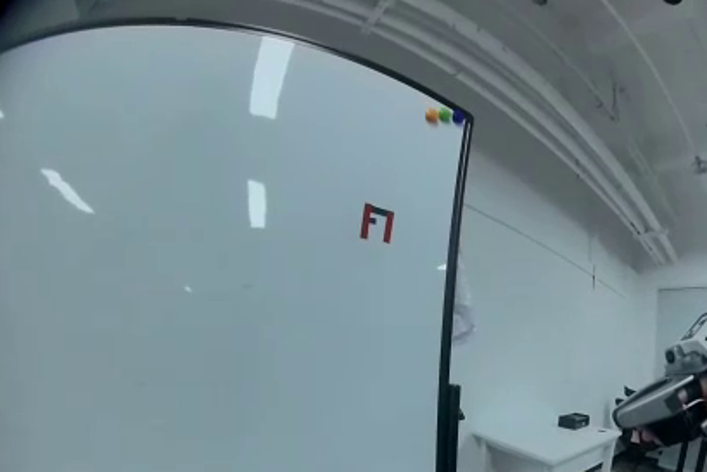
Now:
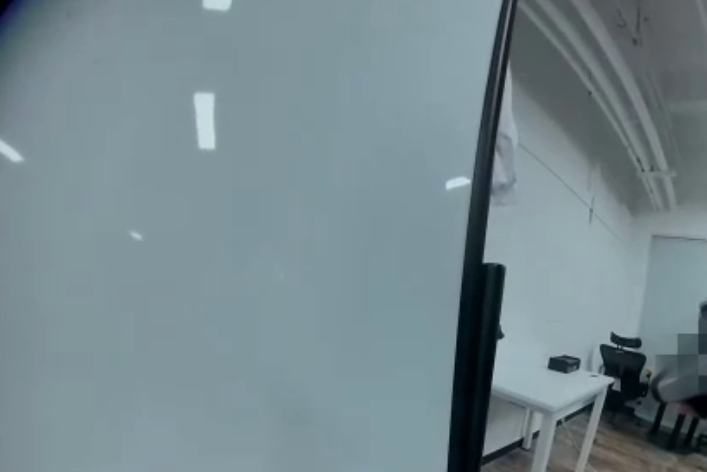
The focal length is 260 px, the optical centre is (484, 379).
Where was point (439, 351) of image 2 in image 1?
[428, 427]
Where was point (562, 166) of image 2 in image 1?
[561, 244]
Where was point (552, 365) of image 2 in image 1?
[561, 423]
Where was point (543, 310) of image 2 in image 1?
[553, 373]
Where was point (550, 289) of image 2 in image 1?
[558, 354]
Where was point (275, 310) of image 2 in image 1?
[362, 415]
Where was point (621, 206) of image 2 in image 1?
[625, 267]
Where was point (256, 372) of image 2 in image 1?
[354, 437]
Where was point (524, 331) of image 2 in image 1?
[536, 394]
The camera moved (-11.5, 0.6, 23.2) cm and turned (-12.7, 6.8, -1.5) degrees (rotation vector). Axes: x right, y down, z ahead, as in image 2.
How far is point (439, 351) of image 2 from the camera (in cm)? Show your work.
Match in image 1: (428, 427)
Lens distortion: small
Corrected for the turn = (428, 427) rotated by (12.7, -6.8, 1.5) degrees = (395, 367)
Parallax in x = 395 - 439 = -44 px
Pixels from centre = 395 - 484 = -89 px
Depth = (focal length * move right - pixels from centre * move ahead) / parallax = (260 * (-11.5) - (-89) * 23.2) / (-44) = (-2990 - (-2064.8)) / (-44) = -925.2 / (-44) = 21.0 cm
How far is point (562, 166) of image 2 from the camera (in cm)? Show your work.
Match in image 1: (561, 244)
Lens distortion: too large to triangulate
Estimated depth ~ 161.1 cm
